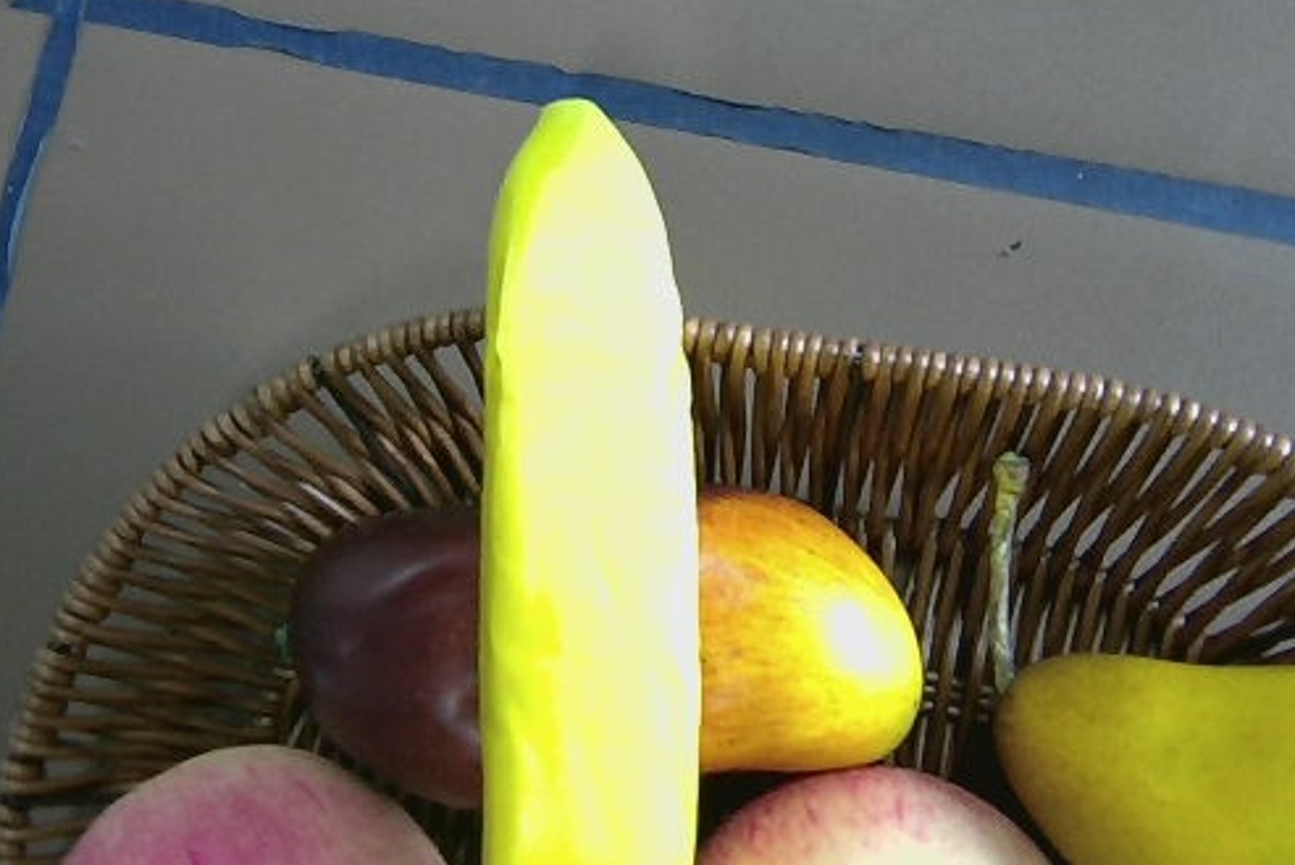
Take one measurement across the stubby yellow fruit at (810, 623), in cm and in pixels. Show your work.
Physical size ≈ 4.7 cm
Edges: (809, 509), (813, 770)
Size in the image = √((813 - 809)² + (770 - 509)²) = 261 px
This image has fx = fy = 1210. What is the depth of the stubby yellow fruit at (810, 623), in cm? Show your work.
Distance from the camera = focal length × physical size / size in the image = 1210 × 4.7 / 261 = 21.8 cm
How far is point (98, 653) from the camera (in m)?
0.26
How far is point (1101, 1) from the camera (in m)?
0.27
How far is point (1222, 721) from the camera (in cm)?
20.4
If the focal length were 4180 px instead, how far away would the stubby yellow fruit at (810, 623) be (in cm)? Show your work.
Distance from the camera = focal length × physical size / size in the image = 4180 × 4.7 / 261 = 75.3 cm
